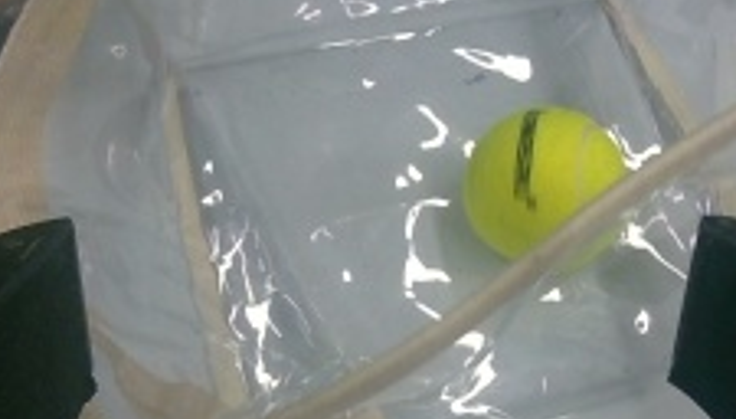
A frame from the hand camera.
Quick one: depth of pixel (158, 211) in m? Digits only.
0.332
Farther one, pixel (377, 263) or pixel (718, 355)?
pixel (377, 263)
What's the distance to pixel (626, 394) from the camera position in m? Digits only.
0.303
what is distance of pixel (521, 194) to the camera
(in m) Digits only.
0.289
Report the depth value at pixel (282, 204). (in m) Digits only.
0.341
